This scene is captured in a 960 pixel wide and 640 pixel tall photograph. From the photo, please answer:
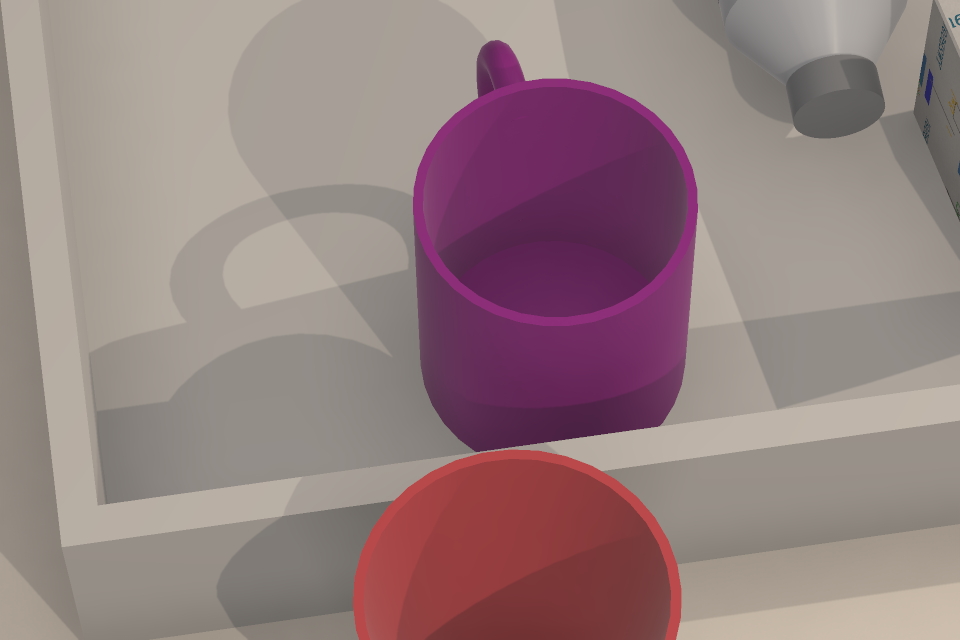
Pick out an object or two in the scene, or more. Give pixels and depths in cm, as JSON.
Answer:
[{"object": "mug", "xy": [552, 245], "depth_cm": 126.4}]

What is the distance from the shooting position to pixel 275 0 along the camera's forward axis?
51.73 inches

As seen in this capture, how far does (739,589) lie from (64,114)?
10.91 inches

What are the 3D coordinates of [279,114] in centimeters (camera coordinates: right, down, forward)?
(-6.6, -6.8, 129.3)

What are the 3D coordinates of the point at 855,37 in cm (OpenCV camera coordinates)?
(12.0, -9.0, 125.2)

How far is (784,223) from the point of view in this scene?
50.08 inches

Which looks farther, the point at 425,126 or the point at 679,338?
the point at 425,126

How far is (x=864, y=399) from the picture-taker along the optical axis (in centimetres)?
116.1

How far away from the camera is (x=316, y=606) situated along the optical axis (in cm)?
120.5

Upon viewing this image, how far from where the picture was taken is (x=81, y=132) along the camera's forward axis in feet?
4.234

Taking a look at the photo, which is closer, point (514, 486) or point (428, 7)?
point (514, 486)

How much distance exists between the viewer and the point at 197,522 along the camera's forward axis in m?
1.144

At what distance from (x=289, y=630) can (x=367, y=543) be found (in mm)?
117

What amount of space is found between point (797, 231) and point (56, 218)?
24.5 cm

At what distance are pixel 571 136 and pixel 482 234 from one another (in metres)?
0.058

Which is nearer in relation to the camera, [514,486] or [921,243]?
[514,486]

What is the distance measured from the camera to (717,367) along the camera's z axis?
124.8 centimetres

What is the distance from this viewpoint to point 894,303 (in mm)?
1258
